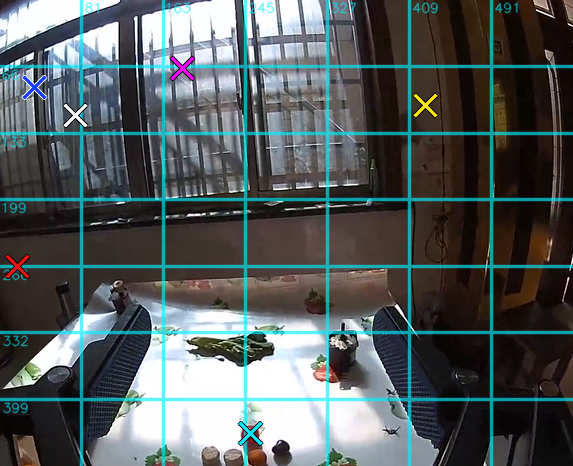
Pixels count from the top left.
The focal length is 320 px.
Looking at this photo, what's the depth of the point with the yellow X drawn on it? 1.31 m
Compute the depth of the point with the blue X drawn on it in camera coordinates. 1.28 m
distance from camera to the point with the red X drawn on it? 1.43 m
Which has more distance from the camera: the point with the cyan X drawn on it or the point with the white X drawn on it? the point with the white X drawn on it
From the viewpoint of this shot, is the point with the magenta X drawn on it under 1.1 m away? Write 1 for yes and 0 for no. 0
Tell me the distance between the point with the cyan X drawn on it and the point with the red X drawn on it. 1.85 m
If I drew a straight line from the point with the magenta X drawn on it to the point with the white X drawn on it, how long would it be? 0.66 m
